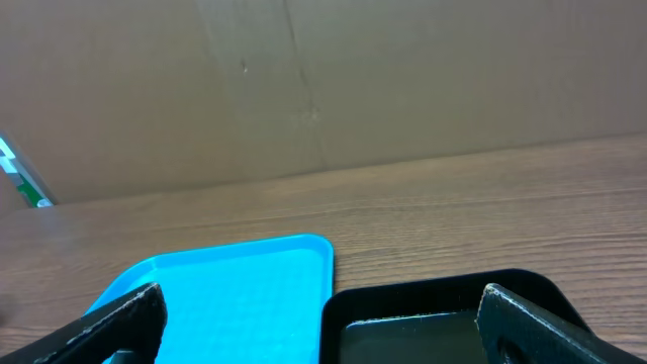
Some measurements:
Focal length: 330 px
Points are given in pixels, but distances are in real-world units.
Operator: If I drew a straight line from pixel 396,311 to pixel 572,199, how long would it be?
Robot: 0.286 m.
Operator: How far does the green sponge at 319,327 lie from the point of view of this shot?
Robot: Can't see any green sponge.
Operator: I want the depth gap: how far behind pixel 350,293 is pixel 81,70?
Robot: 0.357 m.
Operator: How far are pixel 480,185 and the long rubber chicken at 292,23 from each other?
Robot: Can't see any long rubber chicken.
